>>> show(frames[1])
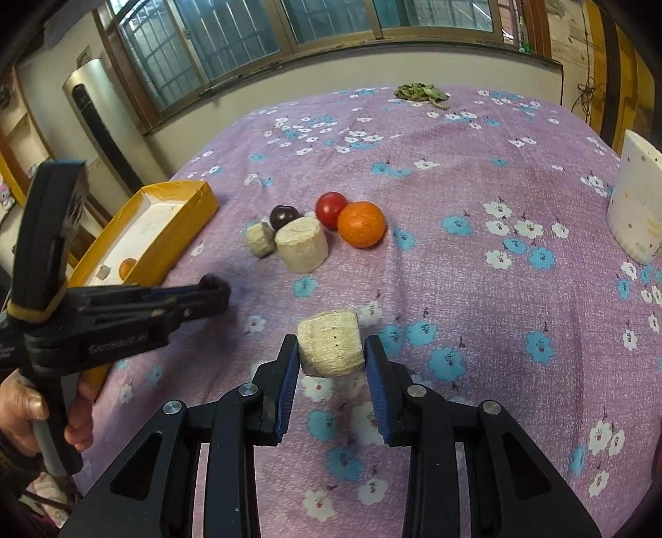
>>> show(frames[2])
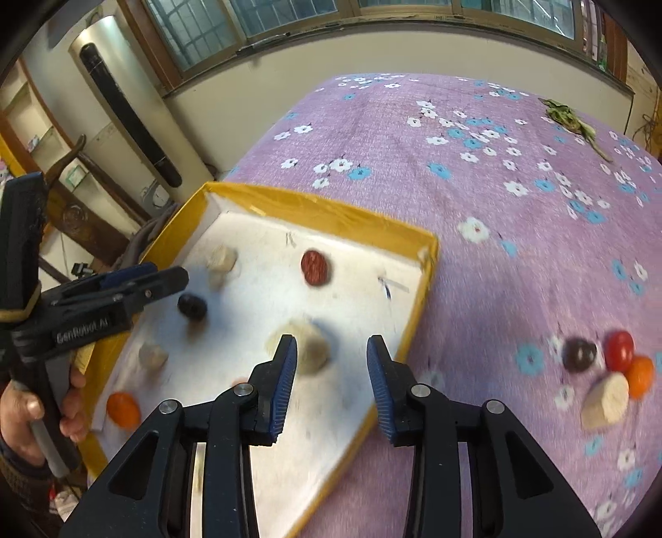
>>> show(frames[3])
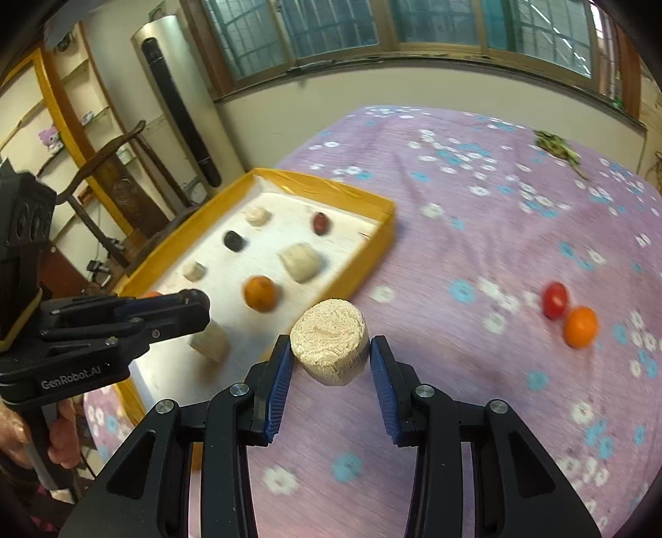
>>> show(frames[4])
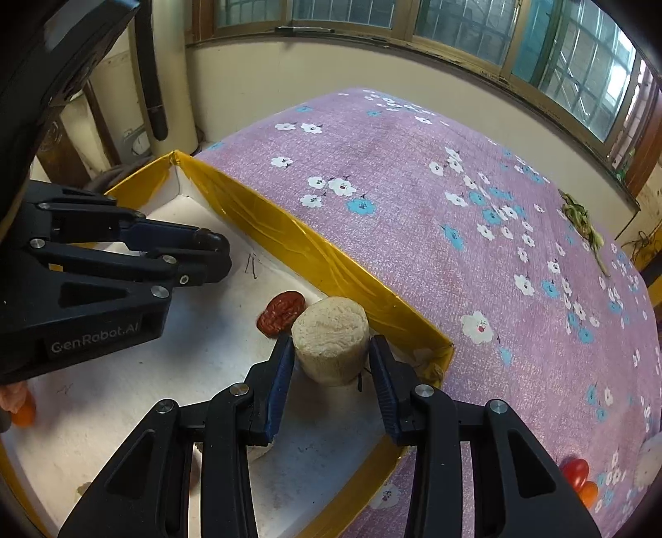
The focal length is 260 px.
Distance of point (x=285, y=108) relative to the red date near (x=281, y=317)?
about 139.8 centimeters
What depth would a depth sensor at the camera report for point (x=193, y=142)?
about 143.8 centimeters
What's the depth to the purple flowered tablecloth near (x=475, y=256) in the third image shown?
about 21.4 centimeters
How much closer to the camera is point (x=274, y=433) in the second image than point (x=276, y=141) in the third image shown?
152.5 centimeters
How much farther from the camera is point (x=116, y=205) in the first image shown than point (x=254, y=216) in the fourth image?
126.6 centimeters
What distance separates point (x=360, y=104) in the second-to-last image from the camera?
about 111.8 centimeters
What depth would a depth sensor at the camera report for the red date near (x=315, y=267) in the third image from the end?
about 18.1 centimeters
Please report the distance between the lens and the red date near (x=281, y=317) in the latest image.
about 12.7 centimeters
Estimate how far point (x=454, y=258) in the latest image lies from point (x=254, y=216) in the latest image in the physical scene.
about 14.8 centimeters
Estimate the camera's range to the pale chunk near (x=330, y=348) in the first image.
about 10.7 centimeters
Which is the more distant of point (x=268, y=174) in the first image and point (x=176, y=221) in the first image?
point (x=268, y=174) in the first image
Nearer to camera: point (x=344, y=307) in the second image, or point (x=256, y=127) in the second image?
point (x=344, y=307) in the second image
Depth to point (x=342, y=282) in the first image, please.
about 17.9 centimeters
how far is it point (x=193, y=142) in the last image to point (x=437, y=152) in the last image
about 178.9 centimeters
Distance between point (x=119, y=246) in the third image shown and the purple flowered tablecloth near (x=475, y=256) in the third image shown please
about 199.3 centimeters
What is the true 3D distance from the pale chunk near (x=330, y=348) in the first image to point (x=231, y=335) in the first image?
about 10.0 centimeters
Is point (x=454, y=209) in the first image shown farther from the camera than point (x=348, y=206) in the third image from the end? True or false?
true
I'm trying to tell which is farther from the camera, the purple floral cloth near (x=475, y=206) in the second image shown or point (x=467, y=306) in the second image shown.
the purple floral cloth near (x=475, y=206) in the second image shown
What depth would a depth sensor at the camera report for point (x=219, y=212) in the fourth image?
about 16.2 centimeters
